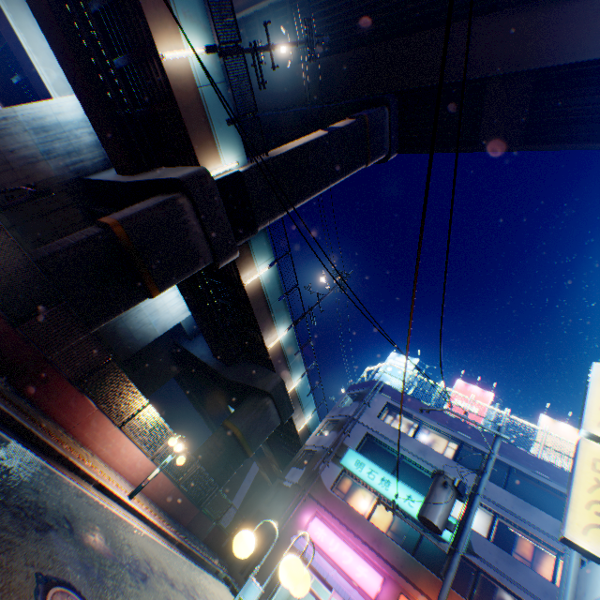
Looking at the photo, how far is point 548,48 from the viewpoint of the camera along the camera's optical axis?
14.6m

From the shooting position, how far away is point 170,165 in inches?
583

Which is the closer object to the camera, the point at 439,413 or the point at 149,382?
the point at 439,413

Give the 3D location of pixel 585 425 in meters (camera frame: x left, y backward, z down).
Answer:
(-7.30, -7.67, 3.20)

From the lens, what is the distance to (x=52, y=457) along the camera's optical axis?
7.59 m

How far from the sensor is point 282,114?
2598cm

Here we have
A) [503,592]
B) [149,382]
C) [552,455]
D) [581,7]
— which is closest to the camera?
[581,7]

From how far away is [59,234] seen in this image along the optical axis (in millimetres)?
16938

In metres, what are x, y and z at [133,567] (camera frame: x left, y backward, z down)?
(3.85, -6.94, 6.19)

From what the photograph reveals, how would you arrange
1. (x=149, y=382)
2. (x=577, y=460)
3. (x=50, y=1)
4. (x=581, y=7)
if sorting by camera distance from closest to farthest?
(x=577, y=460), (x=50, y=1), (x=581, y=7), (x=149, y=382)

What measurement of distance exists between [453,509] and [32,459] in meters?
20.5

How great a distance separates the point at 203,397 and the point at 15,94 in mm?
36687

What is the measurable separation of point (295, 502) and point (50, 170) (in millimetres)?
23736

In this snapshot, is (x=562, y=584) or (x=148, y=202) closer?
(x=562, y=584)

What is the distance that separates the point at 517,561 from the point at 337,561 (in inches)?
352

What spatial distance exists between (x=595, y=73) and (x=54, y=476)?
2708cm

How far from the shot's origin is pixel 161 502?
13.4 meters

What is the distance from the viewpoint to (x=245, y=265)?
16.2 metres

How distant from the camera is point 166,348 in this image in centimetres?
2639

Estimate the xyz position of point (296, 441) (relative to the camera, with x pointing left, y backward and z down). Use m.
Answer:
(0.30, -27.33, 12.85)

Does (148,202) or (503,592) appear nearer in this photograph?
(148,202)

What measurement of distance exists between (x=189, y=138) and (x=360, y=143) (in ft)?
39.4

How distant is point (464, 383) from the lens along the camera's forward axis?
25109 mm
